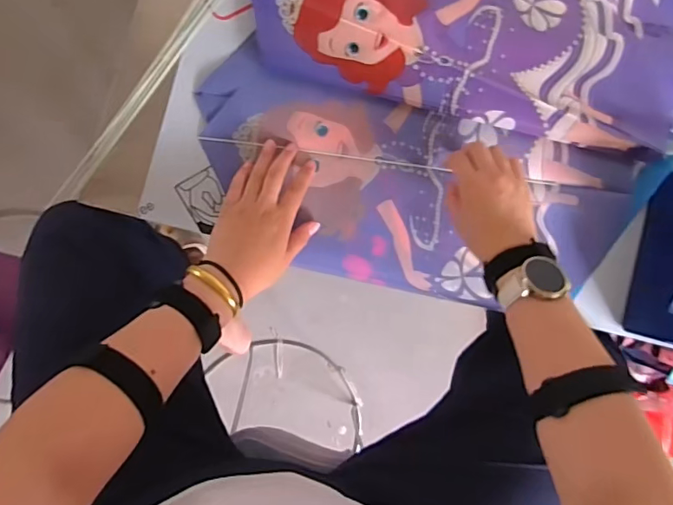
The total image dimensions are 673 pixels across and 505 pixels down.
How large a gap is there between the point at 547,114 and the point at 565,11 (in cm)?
14.2

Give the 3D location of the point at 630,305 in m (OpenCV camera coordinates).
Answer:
(0.363, 0.063, 0.618)

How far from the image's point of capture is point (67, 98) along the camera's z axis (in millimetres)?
1003

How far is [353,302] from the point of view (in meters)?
1.039

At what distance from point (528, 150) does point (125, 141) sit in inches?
18.45

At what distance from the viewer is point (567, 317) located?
0.451 m

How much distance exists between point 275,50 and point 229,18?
7.0cm

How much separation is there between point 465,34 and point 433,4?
2.08 inches

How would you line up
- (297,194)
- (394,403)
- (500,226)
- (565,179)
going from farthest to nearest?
(394,403)
(565,179)
(297,194)
(500,226)

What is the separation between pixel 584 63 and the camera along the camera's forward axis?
1.868ft

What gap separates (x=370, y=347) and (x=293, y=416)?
0.732 feet

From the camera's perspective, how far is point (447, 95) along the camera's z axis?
1.806ft

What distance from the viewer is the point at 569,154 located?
23.23 inches

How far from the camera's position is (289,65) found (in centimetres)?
54.3

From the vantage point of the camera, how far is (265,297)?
104.4cm

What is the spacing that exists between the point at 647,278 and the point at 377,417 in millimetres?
623

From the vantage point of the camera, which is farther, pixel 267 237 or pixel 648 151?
pixel 648 151

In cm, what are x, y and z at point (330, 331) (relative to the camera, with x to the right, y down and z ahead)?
(-0.9, 15.6, 106.5)

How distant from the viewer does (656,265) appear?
23.10 inches

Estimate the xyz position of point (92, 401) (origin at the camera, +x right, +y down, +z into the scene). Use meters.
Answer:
(-0.165, 0.098, 0.367)

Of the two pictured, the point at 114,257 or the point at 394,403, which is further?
the point at 394,403

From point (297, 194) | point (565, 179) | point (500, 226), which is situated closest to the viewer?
point (500, 226)
